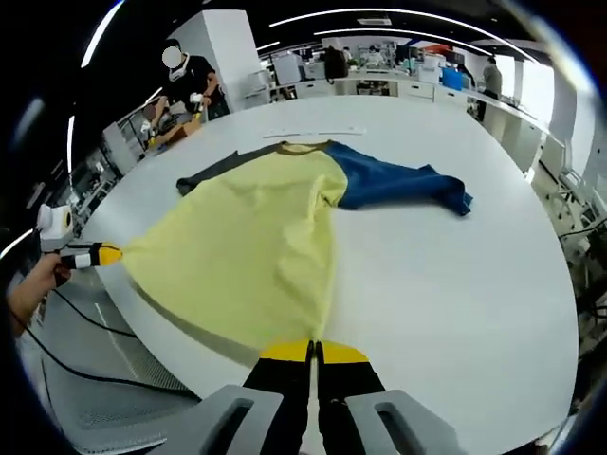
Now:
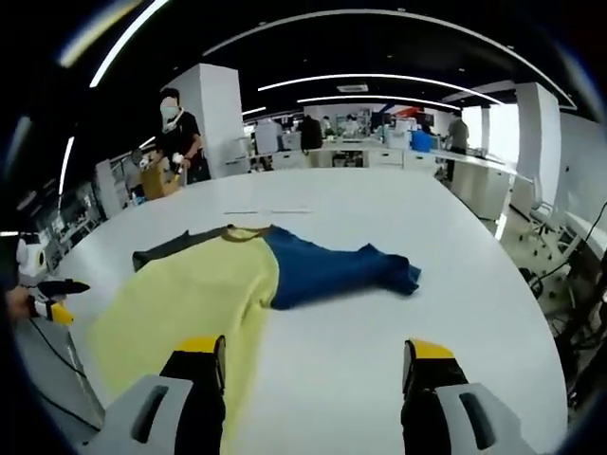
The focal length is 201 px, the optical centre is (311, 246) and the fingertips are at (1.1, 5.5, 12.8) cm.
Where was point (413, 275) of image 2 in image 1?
[466, 200]
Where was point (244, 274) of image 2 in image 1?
[309, 180]
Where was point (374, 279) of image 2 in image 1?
[434, 196]
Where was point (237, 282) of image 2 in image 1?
[304, 187]
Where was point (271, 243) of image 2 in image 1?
[333, 154]
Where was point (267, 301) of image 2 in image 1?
[334, 202]
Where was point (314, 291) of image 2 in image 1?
[380, 197]
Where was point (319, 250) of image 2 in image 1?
[382, 164]
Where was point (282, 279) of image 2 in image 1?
[349, 184]
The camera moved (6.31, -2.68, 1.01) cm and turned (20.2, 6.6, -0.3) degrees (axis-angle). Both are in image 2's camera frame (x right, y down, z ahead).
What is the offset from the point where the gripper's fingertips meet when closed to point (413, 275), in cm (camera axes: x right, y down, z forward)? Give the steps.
Match in image 1: (466, 200)
Lens distortion: too large to triangulate
Depth by eye ≈ 25.0 cm
Right of the camera ≈ 14.0 cm
Down from the camera ≈ 3.9 cm
Offset = (right, down, depth) - fingertips = (14.0, 3.9, 25.0) - (1.1, 5.5, 12.8) = (12.9, -1.6, 12.2) cm
If I closed now, would that point be between the fingertips? no
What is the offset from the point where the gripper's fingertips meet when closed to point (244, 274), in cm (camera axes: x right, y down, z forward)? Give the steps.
Match in image 1: (309, 180)
Lens distortion: too large to triangulate
Depth by eye ≈ 29.7 cm
Right of the camera ≈ -10.4 cm
Down from the camera ≈ 4.3 cm
Offset = (right, down, depth) - fingertips = (-10.4, 4.3, 29.7) - (1.1, 5.5, 12.8) = (-11.5, -1.2, 16.9) cm
If I closed now, would that point be between the fingertips? no
